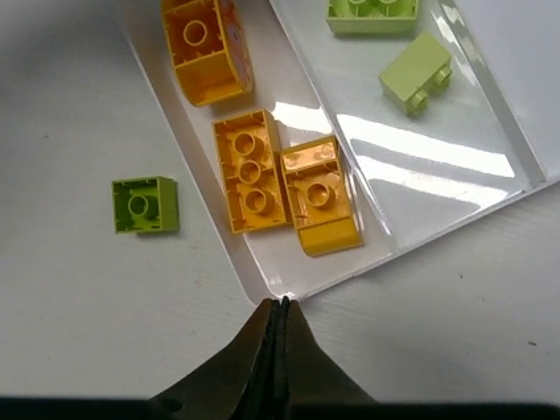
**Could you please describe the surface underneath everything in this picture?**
It is a flat, pale grey or white surface with a few small dark specks.

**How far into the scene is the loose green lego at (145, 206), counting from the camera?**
32.3 cm

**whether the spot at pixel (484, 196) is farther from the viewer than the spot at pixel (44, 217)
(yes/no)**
no

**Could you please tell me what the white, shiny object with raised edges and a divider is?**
A divided tray

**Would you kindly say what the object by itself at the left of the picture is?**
A green toy building brick

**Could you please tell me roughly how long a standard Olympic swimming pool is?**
A standard Olympic swimming pool is 50 metres long.

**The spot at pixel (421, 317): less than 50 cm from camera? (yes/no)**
yes

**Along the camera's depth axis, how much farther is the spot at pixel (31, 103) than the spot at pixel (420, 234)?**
7.6 cm

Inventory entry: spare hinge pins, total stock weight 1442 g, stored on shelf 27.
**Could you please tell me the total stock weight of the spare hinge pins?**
The total stock weight of the spare hinge pins is 1442 g.

